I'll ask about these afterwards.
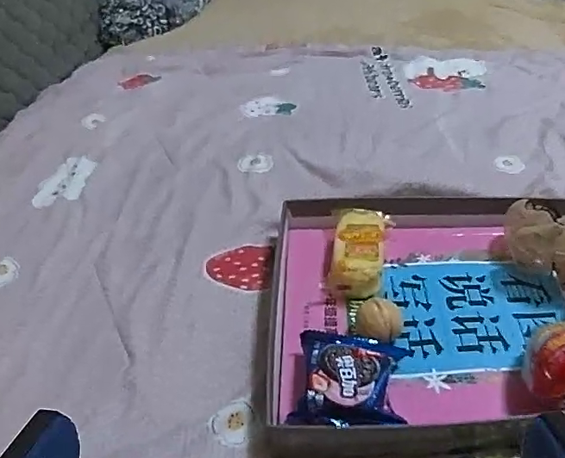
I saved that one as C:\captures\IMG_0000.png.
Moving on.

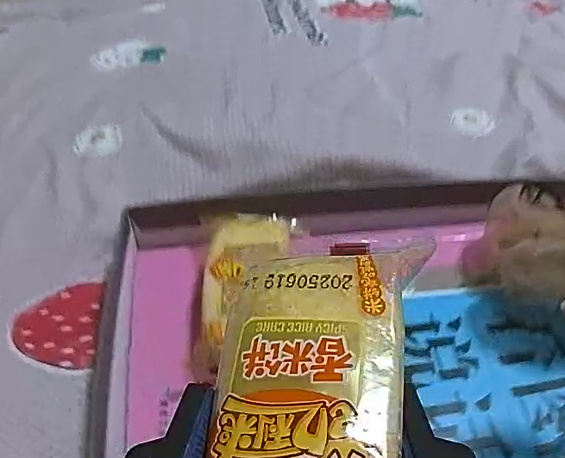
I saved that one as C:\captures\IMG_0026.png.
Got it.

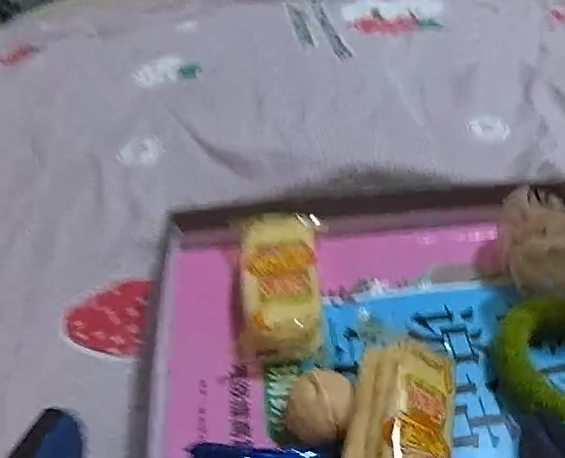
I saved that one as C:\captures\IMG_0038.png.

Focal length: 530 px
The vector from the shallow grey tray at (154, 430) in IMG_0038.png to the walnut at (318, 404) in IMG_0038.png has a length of 74 mm.
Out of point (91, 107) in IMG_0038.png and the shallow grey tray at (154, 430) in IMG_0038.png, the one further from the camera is point (91, 107) in IMG_0038.png.
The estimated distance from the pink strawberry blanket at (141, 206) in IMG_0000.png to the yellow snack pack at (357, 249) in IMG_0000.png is 223 mm.
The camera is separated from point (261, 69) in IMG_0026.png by 439 mm.
